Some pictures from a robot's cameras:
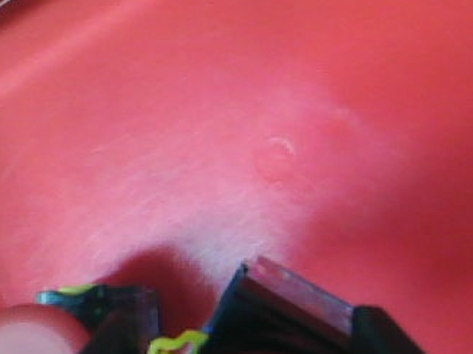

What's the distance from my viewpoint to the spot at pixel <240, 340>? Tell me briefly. It's roughly 11.9 cm from the lens.
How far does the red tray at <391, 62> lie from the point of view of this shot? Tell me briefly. Around 24.4 cm.
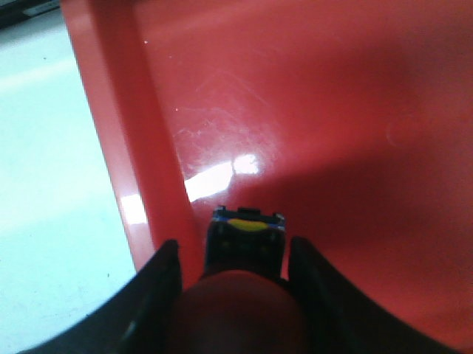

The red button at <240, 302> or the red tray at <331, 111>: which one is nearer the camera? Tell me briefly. It's the red button.
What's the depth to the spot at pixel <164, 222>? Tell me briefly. The camera is 17.1 cm from the spot at pixel <164, 222>.
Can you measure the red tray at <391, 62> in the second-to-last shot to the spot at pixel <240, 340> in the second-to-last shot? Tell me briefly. approx 15.1 cm
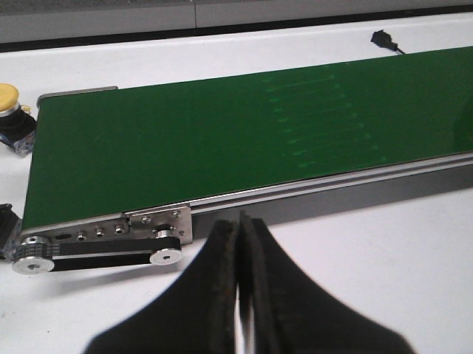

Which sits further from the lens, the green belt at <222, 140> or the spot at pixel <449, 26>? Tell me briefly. The more distant is the spot at pixel <449, 26>.
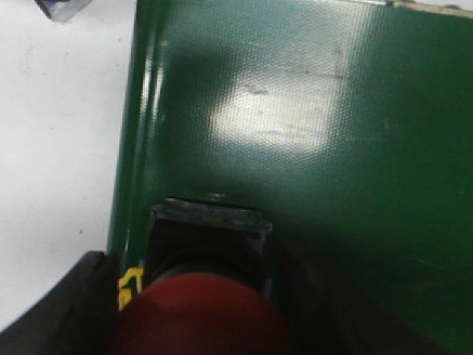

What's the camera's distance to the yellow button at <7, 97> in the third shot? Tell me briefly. The yellow button at <7, 97> in the third shot sits about 36.3 cm away.
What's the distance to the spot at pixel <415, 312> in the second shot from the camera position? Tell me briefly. Around 18.2 cm.
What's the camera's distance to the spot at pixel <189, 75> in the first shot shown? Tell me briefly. About 25.5 cm from the camera.
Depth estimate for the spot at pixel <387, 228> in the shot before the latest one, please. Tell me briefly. Approximately 37.0 cm.
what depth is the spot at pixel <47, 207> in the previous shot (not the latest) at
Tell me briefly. It's 29.2 cm away.
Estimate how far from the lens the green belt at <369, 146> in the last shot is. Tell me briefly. 17.8 cm, roughly.
